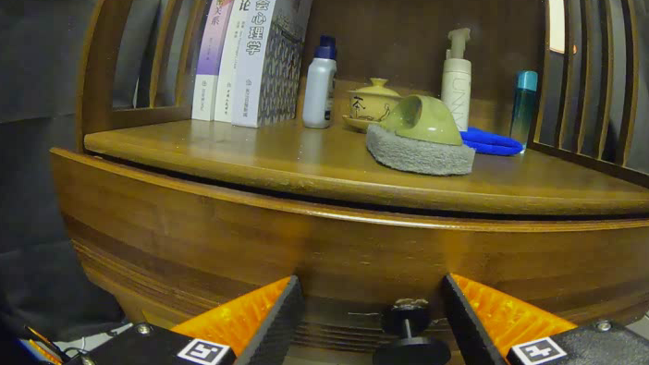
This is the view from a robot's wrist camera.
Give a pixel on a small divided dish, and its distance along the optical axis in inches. I'd need a view that shows the small divided dish, and this one doesn't.
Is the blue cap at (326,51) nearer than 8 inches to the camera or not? no
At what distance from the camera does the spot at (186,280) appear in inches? about 6.8 inches
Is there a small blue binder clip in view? no
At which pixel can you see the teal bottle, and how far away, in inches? (524,106), 14.1 inches
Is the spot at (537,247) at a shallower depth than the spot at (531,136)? yes
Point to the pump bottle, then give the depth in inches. (456,79), 14.7 inches
